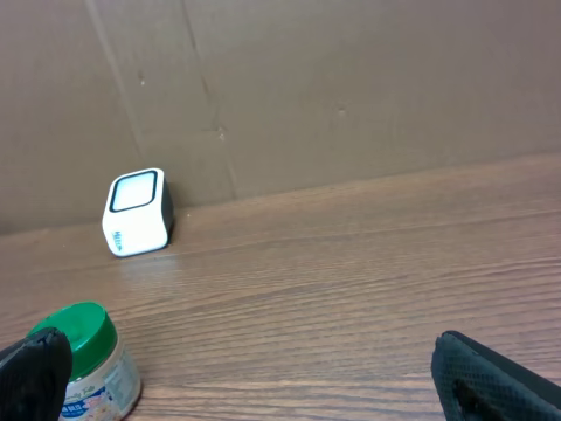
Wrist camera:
Determine if the green cap located at column 82, row 321 is positioned left of the end effector. yes
How far in the gripper's pointing direction does the green cap located at column 82, row 321 lie beyond the fingertips, in centimeters? approx. 15.8 centimetres
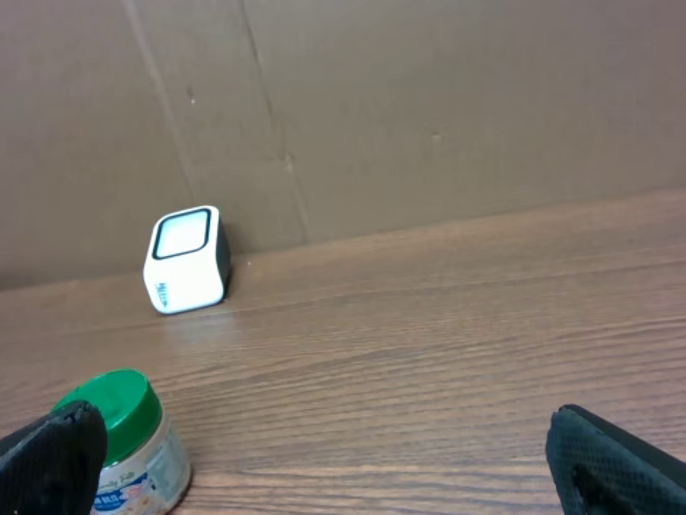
Determine if the green cap located at column 119, row 392 is positioned left of the end effector. yes
How far in the gripper's pointing direction does the green cap located at column 119, row 392 lie beyond the fingertips, in centimeters? approx. 15.8 centimetres
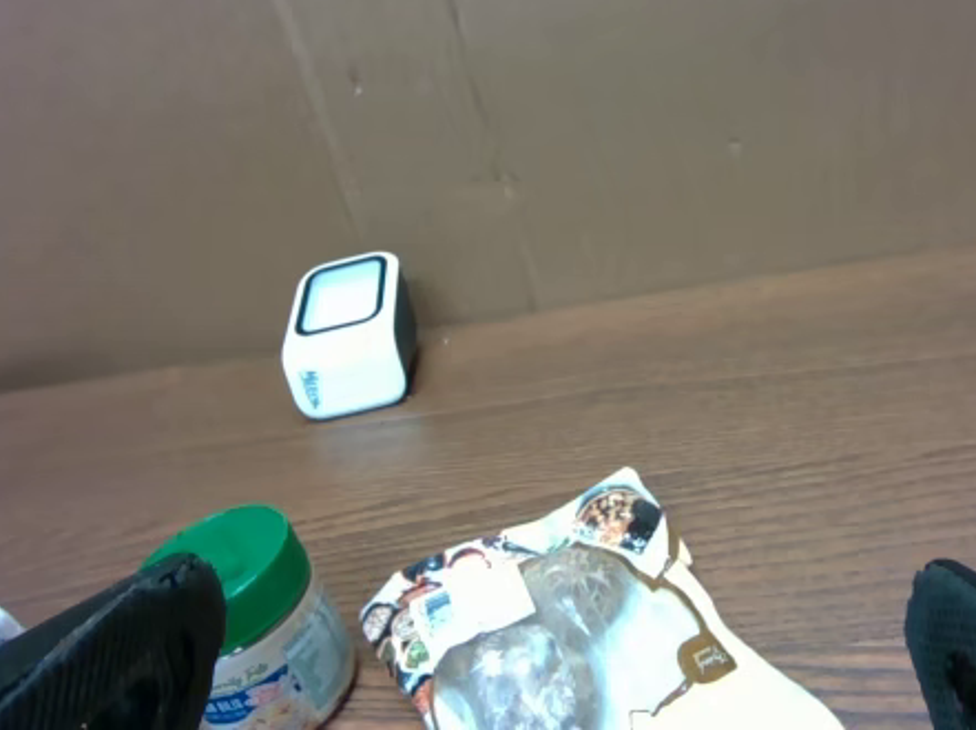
Determine if the green-lidded jar located at column 282, row 675 is positioned left of the end effector. yes
How far in the gripper's pointing direction does the green-lidded jar located at column 282, row 675 lie beyond the fingertips, in centimeters? approx. 12.8 centimetres
